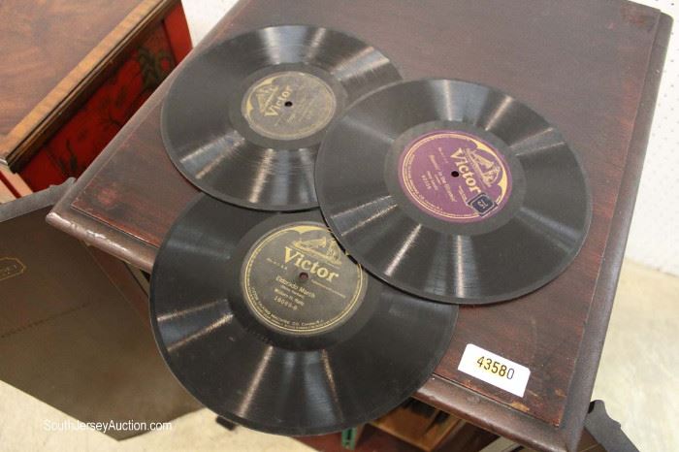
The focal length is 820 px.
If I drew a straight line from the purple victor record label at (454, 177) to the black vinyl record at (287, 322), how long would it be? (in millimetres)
197
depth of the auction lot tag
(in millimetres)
655
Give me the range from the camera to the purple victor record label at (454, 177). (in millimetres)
719
